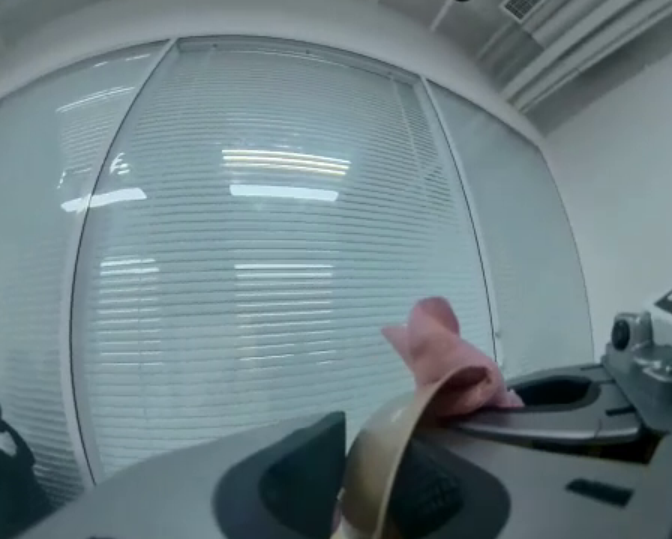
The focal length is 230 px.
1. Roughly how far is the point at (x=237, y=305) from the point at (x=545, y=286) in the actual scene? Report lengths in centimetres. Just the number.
116.9
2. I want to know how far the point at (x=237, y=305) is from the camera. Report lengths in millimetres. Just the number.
434
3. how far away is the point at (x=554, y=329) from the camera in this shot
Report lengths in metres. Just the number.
0.719
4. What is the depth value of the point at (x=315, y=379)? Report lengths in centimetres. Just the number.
43.0
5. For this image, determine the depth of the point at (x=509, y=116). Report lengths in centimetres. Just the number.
117.6
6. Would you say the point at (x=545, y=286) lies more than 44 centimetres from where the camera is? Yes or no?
yes
